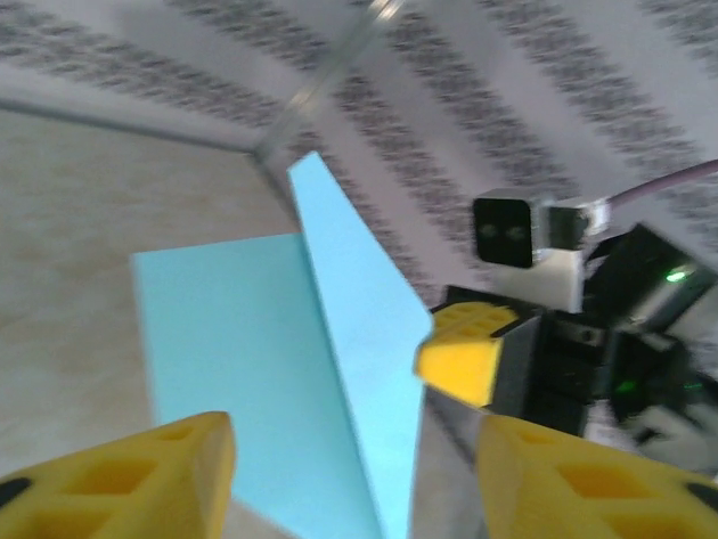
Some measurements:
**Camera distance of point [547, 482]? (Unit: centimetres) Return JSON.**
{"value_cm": 6.5}

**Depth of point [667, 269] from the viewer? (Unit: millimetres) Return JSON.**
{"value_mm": 270}

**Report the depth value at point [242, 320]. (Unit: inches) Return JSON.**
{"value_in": 8.0}

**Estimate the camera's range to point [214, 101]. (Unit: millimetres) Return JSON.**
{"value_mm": 706}

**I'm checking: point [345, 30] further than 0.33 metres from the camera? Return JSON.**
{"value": true}

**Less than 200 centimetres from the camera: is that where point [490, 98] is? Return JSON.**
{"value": true}

